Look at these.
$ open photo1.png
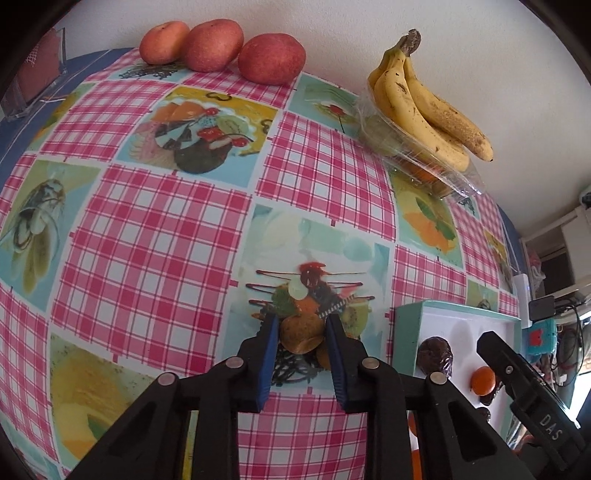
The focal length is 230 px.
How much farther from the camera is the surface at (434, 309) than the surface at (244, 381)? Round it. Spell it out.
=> Ten centimetres
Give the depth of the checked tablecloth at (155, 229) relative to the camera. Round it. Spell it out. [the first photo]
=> Twelve centimetres
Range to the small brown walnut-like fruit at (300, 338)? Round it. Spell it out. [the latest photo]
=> Twelve centimetres
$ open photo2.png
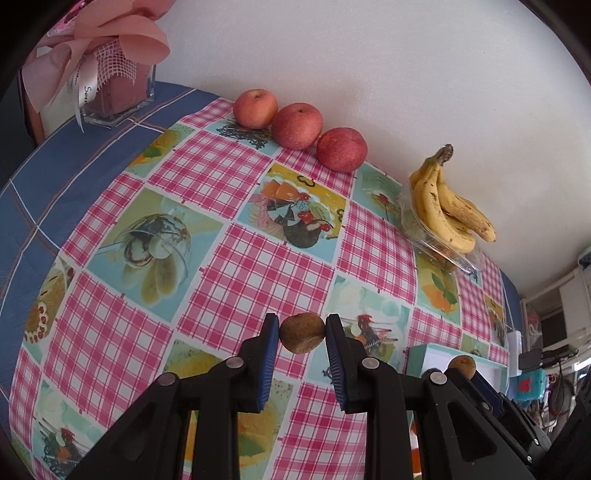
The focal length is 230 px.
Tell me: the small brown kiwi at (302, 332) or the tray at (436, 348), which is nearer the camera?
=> The small brown kiwi
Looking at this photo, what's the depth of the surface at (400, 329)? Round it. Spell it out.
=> Twenty-five centimetres
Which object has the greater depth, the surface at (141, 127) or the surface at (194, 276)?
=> The surface at (141, 127)
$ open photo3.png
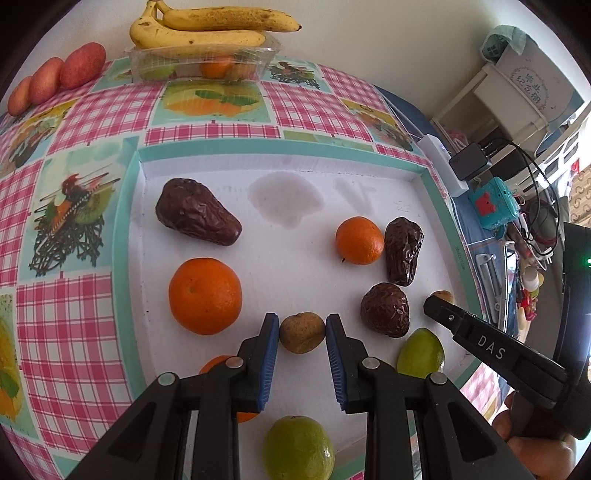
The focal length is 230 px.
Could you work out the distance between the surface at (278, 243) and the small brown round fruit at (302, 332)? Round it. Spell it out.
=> Six centimetres
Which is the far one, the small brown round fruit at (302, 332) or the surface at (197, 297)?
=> The small brown round fruit at (302, 332)
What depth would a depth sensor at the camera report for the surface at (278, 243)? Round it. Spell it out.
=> Fifteen centimetres
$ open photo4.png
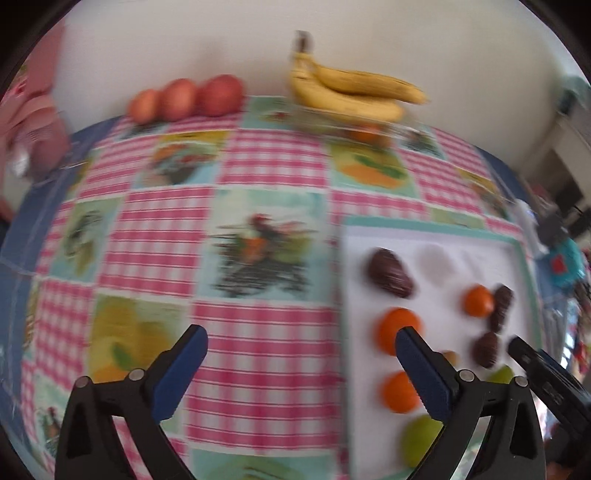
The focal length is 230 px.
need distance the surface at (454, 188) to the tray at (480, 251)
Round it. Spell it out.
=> Ten centimetres
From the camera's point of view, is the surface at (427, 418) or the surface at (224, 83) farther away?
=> The surface at (224, 83)
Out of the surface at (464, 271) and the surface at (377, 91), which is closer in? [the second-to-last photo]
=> The surface at (464, 271)
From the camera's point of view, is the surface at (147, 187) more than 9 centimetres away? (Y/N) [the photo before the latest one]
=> Y
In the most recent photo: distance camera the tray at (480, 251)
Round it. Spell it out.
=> Twenty-three centimetres
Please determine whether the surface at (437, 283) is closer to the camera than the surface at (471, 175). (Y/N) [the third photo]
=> Y
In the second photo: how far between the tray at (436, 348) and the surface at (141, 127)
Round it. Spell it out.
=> Fifty-three centimetres
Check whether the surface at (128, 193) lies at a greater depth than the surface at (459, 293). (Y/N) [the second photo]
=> N
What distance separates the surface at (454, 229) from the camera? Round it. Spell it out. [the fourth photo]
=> Twenty-one centimetres
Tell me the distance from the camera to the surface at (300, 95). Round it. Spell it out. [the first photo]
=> Twenty-two centimetres
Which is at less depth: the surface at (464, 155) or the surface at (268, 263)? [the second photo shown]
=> The surface at (268, 263)
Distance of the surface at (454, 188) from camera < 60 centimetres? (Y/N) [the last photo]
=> Y
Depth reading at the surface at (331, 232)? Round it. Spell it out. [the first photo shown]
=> Seventeen centimetres
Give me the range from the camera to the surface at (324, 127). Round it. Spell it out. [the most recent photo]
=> Twenty-six centimetres
